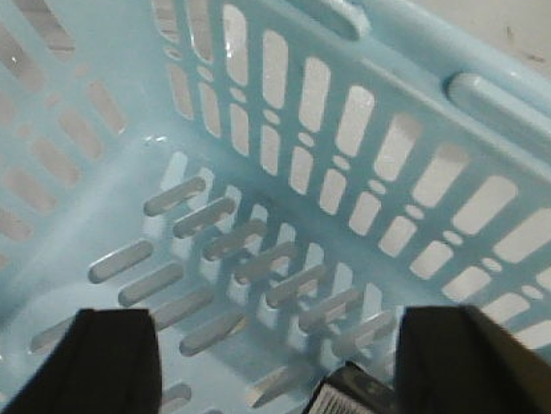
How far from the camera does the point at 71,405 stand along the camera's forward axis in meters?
0.088

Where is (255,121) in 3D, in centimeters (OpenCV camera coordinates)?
(-1.0, -4.1, 31.1)

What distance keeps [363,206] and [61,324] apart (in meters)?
0.174

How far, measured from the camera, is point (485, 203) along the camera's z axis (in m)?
0.244

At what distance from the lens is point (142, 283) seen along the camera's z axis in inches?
14.21

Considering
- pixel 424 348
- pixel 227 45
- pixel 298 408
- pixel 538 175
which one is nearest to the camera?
pixel 424 348

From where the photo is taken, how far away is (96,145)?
35.0 cm

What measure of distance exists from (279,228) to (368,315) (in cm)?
6.7

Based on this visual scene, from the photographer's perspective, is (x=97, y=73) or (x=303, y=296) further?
(x=303, y=296)

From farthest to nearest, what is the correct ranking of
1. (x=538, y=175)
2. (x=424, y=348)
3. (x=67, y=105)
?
1. (x=67, y=105)
2. (x=538, y=175)
3. (x=424, y=348)

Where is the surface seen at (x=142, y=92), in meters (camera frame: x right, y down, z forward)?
(-0.071, -0.061, 0.346)

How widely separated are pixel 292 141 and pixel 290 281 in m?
0.091

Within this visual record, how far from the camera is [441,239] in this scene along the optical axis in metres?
0.288

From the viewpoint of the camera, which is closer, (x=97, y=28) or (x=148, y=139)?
(x=97, y=28)

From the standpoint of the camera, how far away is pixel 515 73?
0.195 meters

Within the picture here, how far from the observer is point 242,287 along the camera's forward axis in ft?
1.179

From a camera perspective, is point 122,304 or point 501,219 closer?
point 501,219

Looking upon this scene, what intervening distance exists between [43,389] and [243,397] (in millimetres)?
264

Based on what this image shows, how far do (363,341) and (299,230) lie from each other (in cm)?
6.9

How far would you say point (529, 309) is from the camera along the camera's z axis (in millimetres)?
288

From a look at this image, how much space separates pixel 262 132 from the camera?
31.8 cm

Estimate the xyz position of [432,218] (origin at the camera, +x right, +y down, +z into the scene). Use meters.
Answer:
(0.066, 0.005, 0.276)

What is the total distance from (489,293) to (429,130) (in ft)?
0.365
